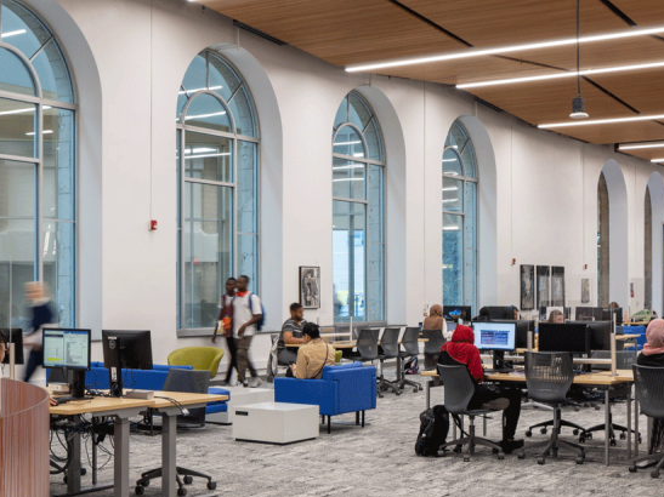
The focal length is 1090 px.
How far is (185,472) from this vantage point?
703 centimetres

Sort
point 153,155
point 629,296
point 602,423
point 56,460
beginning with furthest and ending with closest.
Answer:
point 629,296 > point 153,155 > point 602,423 > point 56,460

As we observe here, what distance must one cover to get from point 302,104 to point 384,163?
8.52 feet

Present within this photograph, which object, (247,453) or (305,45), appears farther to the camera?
(305,45)

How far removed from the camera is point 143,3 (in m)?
12.6

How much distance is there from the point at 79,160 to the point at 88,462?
470cm

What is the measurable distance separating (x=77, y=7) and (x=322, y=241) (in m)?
5.32

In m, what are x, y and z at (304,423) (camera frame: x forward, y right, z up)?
(9.58, -0.25, -1.55)

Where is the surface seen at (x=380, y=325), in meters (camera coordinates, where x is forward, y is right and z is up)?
(17.07, 0.75, -1.21)

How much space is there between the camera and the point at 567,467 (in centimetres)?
830

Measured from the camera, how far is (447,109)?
60.6 ft

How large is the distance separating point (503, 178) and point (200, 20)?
27.7ft

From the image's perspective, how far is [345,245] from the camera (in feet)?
55.2

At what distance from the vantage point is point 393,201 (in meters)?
17.4

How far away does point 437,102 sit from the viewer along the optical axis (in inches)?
716

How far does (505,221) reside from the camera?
804 inches

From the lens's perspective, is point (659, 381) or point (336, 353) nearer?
point (659, 381)

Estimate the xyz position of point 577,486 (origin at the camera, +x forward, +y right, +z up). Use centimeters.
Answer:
(747, 167, -163)

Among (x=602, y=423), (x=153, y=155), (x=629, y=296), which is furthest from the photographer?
(x=629, y=296)

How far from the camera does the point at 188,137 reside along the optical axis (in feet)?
45.6

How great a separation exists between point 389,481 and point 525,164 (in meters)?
14.3

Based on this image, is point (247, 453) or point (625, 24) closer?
point (247, 453)

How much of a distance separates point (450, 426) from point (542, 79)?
7.03 metres
